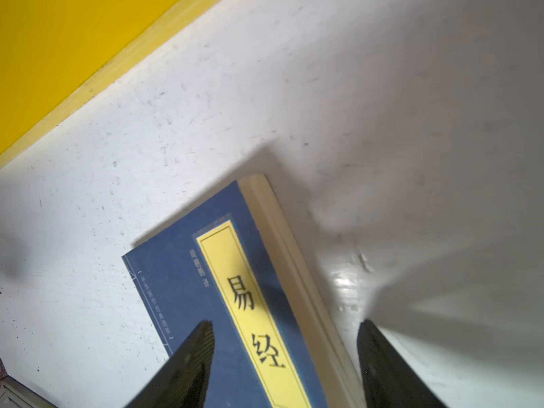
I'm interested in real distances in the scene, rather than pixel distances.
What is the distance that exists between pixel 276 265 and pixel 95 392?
33.3 cm

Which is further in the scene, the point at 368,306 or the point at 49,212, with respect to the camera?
the point at 49,212

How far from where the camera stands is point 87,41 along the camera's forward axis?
12.7 cm

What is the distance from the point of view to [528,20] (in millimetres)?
58

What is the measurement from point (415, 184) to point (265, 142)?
0.063m

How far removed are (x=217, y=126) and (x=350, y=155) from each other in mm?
65

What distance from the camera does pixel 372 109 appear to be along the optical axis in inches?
3.18

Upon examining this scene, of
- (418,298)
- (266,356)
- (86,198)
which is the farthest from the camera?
(86,198)

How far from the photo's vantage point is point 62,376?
33.0 centimetres

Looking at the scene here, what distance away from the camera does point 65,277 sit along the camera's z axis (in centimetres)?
24.5

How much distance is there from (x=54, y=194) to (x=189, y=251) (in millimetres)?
171

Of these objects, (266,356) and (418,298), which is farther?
(266,356)

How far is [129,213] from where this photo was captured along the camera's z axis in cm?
16.6

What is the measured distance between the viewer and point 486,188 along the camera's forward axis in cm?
6.9

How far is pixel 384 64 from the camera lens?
0.076 m

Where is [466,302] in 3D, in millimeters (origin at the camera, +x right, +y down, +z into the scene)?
(71, 33, 79)

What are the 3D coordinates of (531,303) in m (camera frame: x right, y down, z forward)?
(0.085, 0.031, 0.070)
